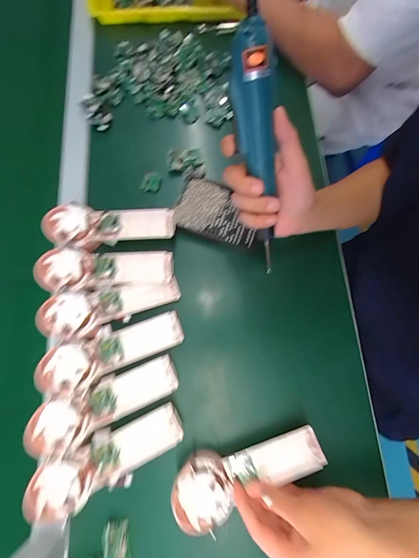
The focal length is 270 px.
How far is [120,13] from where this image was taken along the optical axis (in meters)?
0.521

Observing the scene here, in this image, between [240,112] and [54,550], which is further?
[54,550]

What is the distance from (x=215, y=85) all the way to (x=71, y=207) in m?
0.338

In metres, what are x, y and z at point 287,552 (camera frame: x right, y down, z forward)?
(0.076, 0.266, 0.260)

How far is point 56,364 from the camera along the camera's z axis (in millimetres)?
331

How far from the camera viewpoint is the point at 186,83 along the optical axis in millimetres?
476

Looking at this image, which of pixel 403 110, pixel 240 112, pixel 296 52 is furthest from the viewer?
pixel 403 110

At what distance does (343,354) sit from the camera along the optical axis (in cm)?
40.3

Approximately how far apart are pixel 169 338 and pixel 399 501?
0.300 metres

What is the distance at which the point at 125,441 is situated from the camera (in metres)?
0.322

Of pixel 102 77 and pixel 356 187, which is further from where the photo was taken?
pixel 102 77

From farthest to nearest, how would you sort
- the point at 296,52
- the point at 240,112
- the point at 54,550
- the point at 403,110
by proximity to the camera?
1. the point at 403,110
2. the point at 296,52
3. the point at 54,550
4. the point at 240,112

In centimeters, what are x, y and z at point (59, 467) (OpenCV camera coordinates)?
(-17.3, 21.7, 30.8)

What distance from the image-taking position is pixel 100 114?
467mm

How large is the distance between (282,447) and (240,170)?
32.4cm

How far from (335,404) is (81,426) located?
345 millimetres

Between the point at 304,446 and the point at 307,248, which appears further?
the point at 307,248

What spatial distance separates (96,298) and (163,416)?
0.179 metres

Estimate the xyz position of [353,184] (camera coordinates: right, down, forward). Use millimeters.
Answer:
(202, -132, 374)

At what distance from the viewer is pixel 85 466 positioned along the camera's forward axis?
1.042 feet

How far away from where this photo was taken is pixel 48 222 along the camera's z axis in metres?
0.374

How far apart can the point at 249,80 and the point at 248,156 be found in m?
0.066

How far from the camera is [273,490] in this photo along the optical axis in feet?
0.968
